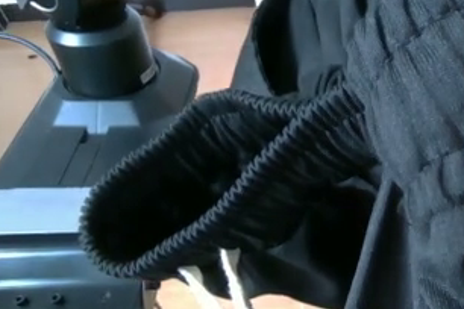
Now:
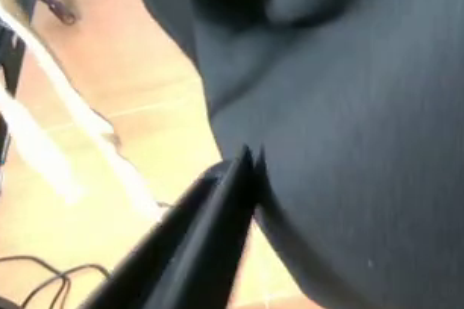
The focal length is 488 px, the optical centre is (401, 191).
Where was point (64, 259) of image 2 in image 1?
hidden
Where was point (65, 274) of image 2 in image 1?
hidden
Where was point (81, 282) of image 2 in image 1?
hidden
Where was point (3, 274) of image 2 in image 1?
hidden
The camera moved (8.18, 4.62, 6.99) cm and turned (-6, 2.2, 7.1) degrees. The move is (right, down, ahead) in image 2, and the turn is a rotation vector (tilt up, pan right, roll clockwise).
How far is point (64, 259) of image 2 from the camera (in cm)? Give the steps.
Same point in image 1: hidden, so can't triangulate
Depth by eye ≈ 118.3 cm
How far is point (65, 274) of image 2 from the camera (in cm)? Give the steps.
Same point in image 1: hidden, so can't triangulate
Depth by eye ≈ 115.8 cm
